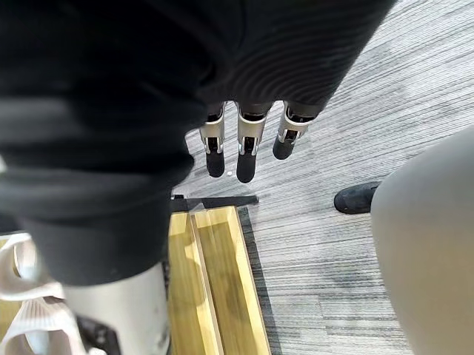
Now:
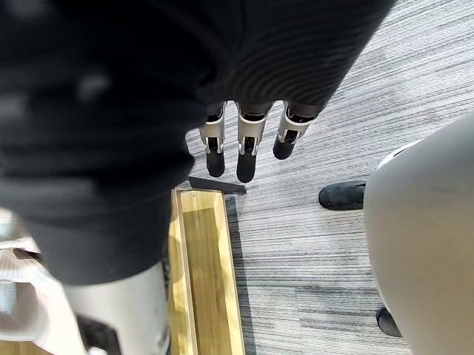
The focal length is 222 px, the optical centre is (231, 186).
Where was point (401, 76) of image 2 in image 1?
[410, 70]
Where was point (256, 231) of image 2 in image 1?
[272, 240]
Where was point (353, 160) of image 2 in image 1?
[367, 162]
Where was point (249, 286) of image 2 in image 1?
[270, 296]
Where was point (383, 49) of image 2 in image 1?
[388, 44]
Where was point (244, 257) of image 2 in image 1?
[262, 267]
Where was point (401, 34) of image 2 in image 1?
[406, 26]
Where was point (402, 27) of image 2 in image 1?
[406, 19]
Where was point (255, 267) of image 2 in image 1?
[274, 277]
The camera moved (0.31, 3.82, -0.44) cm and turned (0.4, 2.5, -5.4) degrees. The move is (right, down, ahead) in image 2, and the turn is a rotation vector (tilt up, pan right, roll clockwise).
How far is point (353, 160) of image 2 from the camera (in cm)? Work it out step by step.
In image 1: (367, 162)
Lens distortion: small
Corrected for the turn = (367, 162) rotated by (-0.4, -2.5, 5.4) degrees = (355, 176)
Disparity in y = 176 - 160 = 16 px
Pixels from centre = 176 - 186 = -10 px
Depth = (focal length · move down - pixels from centre · move ahead) / disparity = (222 · 3.82 - (-10) · (-0.44)) / 16 = (848.04 - 4.4) / 16 = 843.64 / 16 = 52.7 cm
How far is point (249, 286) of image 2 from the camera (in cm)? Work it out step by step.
In image 1: (270, 296)
Lens distortion: small
Corrected for the turn = (270, 296) rotated by (-0.4, -2.5, 5.4) degrees = (250, 300)
Disparity in y = 300 - 286 = 14 px
Pixels from centre = 300 - 186 = 114 px
Depth = (focal length · move down - pixels from centre · move ahead) / disparity = (222 · 3.82 - 114 · (-0.44)) / 14 = (848.04 - (-50.16)) / 14 = 898.2 / 14 = 64.2 cm
